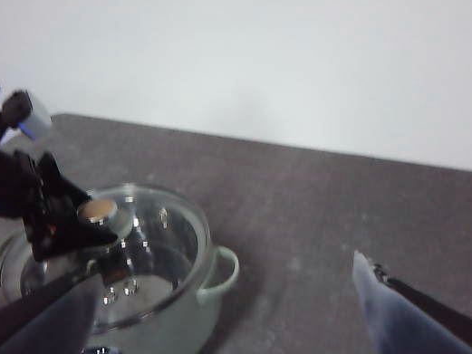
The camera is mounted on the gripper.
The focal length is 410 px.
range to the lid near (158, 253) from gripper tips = 44 cm.
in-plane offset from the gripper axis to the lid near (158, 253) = Left: 10 cm / down: 21 cm.
